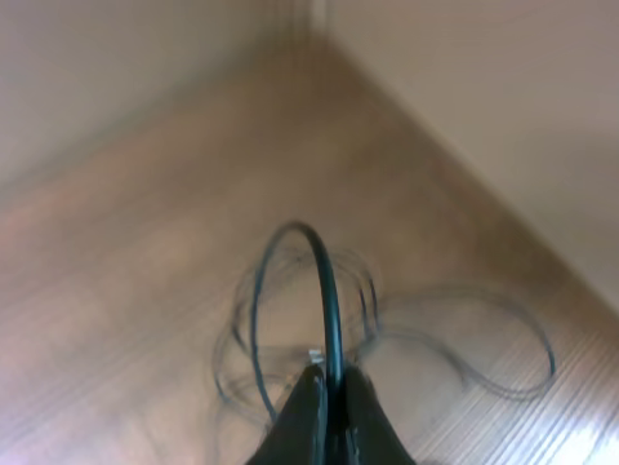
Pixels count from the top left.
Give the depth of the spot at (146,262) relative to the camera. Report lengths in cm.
about 47.1 centimetres
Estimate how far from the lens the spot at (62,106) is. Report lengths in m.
about 0.475 metres
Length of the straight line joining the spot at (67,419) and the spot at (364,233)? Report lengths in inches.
about 14.1 inches
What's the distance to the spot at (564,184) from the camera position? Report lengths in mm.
about 441 millimetres
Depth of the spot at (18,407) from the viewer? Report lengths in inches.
about 16.3 inches
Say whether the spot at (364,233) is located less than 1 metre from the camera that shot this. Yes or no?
yes
